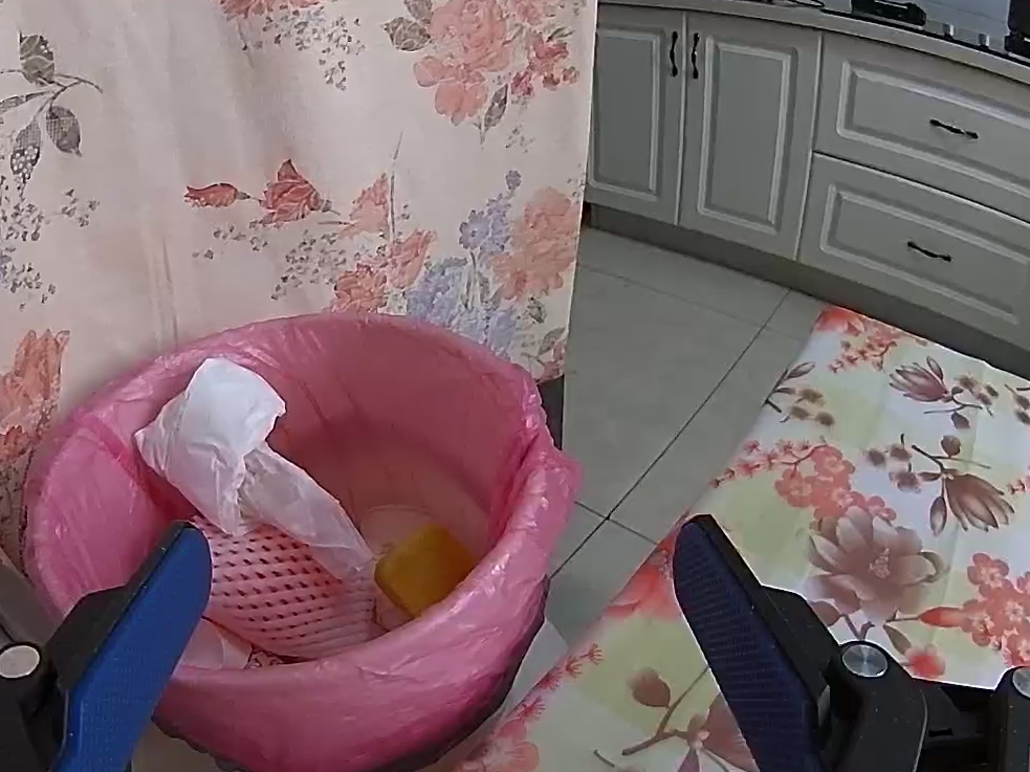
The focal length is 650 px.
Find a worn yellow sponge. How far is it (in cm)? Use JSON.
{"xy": [425, 563], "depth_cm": 33.2}
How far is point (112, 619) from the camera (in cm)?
8.1
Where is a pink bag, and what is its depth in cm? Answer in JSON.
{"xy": [408, 420], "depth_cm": 38.7}
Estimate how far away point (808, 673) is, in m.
0.068
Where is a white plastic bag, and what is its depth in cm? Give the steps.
Location: (204, 440)
Opposite edges: (178, 395), (370, 576)
Size in the image = √((370 − 178)² + (576 − 395)²) = 264 px
Actual size ≈ 13.7 cm
Depth = focal length × actual size / size in the image = 650 × 13.7 / 264 = 33.7 cm
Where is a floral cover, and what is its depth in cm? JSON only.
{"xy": [955, 515], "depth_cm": 27.6}
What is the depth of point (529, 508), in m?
0.233
